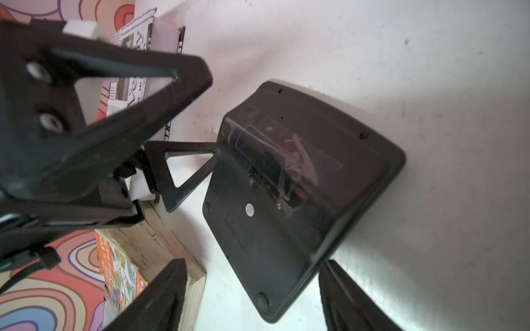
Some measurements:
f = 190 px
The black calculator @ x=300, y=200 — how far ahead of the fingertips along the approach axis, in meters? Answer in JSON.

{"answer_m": 0.025}

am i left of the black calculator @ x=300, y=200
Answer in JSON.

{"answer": true}

